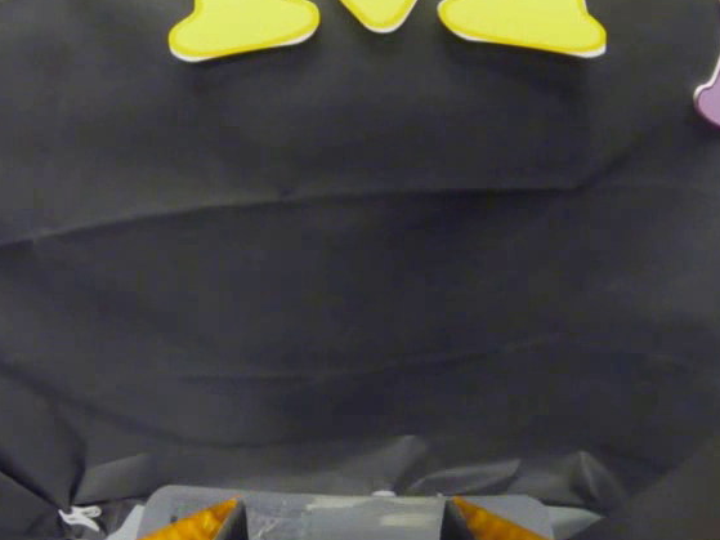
1. What's the depth of the spot at (389,329) in this frame?
19.7 in
2. Give an estimate of the distance between the spot at (16,351) and the spot at (4,410).
9.1 in
3. Tell me if the spot at (575,97) is nearer to the camera than 8 in.
Nope
4. I'd like to know which is nearer the camera: the spot at (272,445) or the spot at (289,68).
The spot at (289,68)
5. The spot at (16,351) is how far from the camera?
18.0 in
